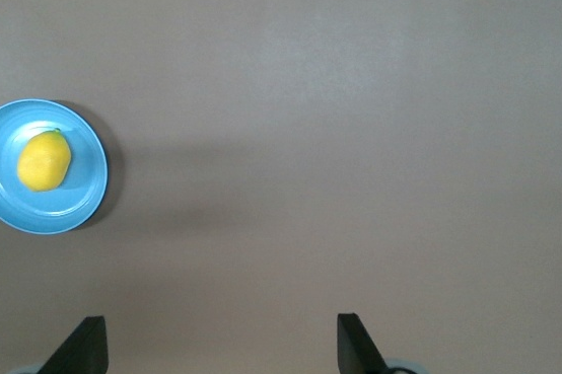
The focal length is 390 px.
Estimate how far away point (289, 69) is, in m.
0.554
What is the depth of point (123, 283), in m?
0.618
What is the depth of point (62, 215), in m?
0.582
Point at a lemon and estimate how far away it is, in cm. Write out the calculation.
Location: (45, 159)
Edges: (30, 189), (59, 131)
Span in the image = sqrt((59 - 30)^2 + (189 - 131)^2) = 65 px
True span ≈ 8.8 cm
Depth = focal length * true span / span in the image = 390 * 8.8 / 65 = 52.8 cm
